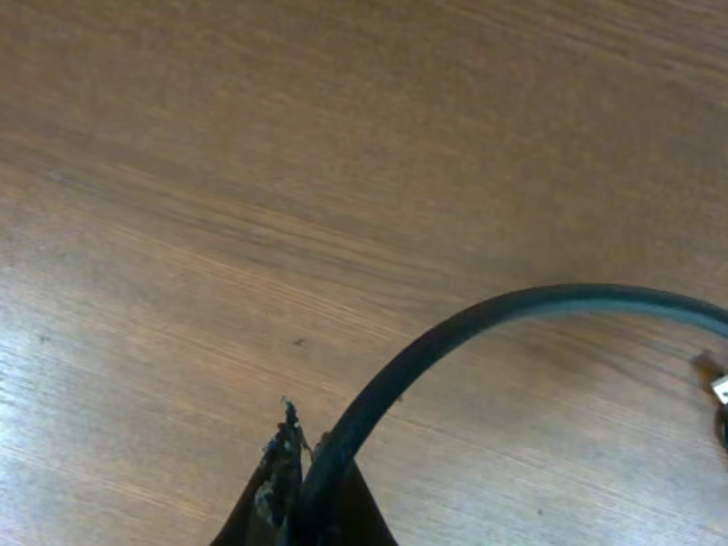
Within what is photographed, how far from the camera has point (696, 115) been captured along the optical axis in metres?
0.314

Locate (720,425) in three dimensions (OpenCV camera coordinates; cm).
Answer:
(21.0, 9.0, 34.1)

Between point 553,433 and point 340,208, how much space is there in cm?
18.6

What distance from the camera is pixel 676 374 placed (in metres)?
0.336

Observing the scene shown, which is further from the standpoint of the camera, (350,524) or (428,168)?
(428,168)

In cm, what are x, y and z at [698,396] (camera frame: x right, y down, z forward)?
(19.6, 7.3, 33.8)

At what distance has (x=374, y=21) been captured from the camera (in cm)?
30.4

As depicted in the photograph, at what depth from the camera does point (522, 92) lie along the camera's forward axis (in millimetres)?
311

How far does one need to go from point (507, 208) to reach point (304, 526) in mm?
279

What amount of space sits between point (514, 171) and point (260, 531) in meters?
0.286

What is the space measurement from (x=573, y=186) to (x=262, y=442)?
0.784 feet

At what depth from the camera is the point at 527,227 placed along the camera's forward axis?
12.68 inches

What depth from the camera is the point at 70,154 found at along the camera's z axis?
1.021 feet

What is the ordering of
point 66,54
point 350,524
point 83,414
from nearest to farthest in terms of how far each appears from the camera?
point 350,524
point 66,54
point 83,414

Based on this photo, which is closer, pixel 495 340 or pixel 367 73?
pixel 367 73

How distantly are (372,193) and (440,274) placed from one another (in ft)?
0.202

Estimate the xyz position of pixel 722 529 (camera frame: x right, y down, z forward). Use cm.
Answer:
(21.7, 15.7, 35.1)

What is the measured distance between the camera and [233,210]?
31.8 cm

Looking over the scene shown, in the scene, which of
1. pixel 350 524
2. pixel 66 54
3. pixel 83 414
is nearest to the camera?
pixel 350 524

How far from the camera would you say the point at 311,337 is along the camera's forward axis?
330 millimetres

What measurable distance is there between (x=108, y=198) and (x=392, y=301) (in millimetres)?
180

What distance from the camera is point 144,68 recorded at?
305mm

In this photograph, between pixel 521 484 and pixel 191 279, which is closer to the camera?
pixel 191 279
